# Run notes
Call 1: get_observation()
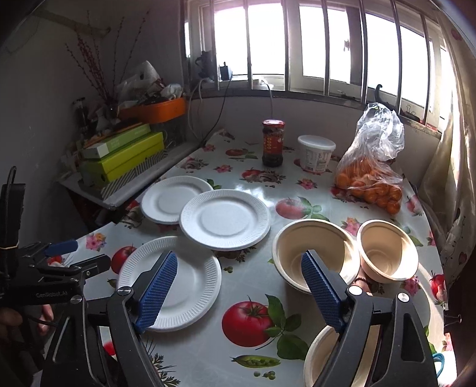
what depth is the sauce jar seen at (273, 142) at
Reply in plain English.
51.6 centimeters, roughly.

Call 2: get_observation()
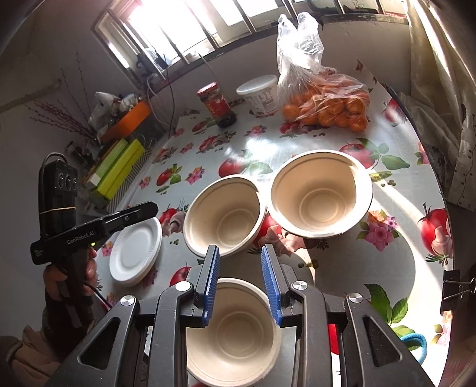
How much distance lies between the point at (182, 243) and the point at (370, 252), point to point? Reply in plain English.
That's roughly 30.2 centimeters.

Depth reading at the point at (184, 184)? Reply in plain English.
The point at (184, 184) sits about 44.3 centimeters away.

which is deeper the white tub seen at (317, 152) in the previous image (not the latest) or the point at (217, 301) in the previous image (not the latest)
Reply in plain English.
It's the white tub seen at (317, 152) in the previous image (not the latest).

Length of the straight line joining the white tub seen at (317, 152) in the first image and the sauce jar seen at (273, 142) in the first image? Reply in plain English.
Roughly 12.9 centimeters.

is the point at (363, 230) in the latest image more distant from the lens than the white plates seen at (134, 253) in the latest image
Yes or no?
No.

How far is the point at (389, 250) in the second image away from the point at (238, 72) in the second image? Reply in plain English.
That's roughly 63.8 centimeters.

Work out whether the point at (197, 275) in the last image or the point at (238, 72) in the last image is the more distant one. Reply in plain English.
the point at (238, 72) in the last image

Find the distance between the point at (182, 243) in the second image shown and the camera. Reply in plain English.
Around 32.5 centimeters.

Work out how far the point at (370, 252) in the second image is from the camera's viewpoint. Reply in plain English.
17.3 centimeters from the camera.

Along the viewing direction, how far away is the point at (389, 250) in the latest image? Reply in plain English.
16.0 centimeters from the camera.

